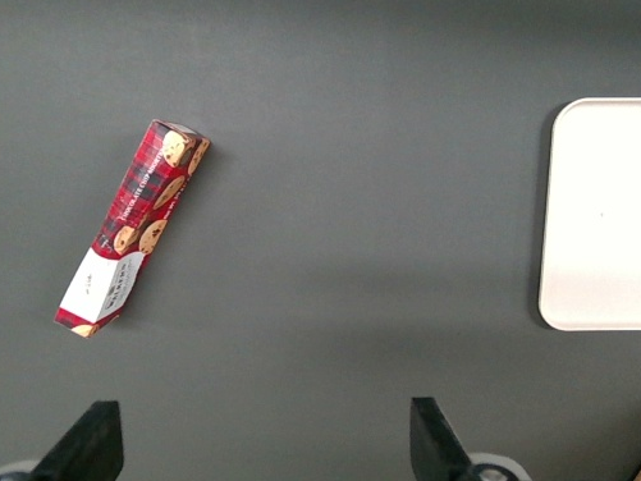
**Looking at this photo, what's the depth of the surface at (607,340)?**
That's 0.595 m.

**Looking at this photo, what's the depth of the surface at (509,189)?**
That's 0.557 m.

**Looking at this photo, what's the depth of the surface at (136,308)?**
That's 0.556 m.

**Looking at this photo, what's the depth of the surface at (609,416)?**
That's 0.613 m.

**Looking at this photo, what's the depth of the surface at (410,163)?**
That's 0.544 m.

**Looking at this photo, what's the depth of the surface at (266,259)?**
That's 0.554 m.

